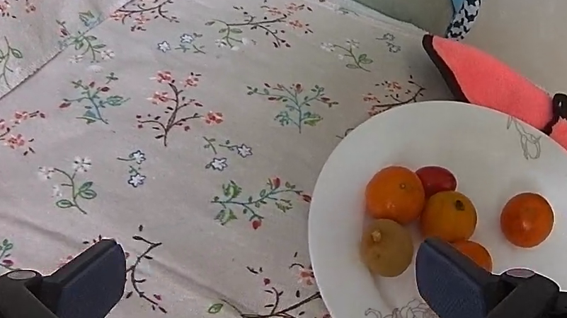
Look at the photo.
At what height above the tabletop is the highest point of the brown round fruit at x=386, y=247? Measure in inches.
1.1 inches
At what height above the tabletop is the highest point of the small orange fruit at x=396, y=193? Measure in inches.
1.2 inches
